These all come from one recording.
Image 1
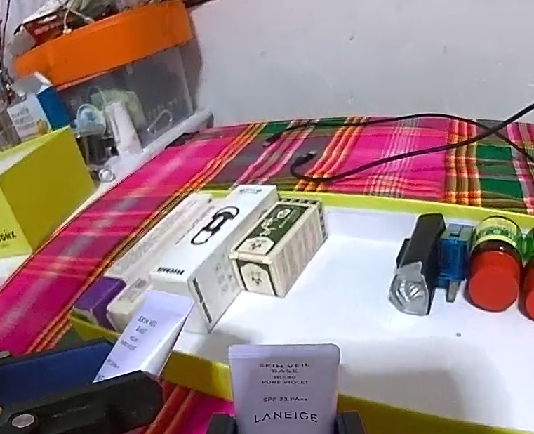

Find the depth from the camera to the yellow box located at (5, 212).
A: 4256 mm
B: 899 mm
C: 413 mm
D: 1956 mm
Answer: C: 413 mm
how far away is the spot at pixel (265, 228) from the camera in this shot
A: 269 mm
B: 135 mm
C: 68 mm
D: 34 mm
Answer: A: 269 mm
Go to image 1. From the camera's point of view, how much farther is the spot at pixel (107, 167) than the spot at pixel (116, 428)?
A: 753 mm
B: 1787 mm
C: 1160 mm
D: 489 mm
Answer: D: 489 mm
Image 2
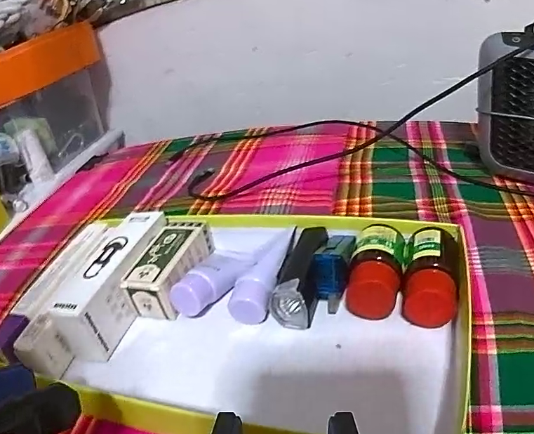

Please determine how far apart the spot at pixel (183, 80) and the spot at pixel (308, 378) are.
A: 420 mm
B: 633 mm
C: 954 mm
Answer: B: 633 mm
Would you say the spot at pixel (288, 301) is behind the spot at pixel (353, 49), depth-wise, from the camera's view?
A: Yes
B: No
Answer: B: No
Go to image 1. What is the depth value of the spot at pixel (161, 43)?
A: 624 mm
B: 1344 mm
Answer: A: 624 mm
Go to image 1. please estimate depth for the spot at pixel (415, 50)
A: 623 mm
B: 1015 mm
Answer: A: 623 mm
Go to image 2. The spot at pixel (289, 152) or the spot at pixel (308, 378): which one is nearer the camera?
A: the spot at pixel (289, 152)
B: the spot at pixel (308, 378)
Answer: B: the spot at pixel (308, 378)
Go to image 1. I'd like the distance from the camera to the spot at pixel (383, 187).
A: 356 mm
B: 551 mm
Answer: A: 356 mm
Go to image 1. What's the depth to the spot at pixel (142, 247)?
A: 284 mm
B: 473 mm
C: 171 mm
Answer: A: 284 mm
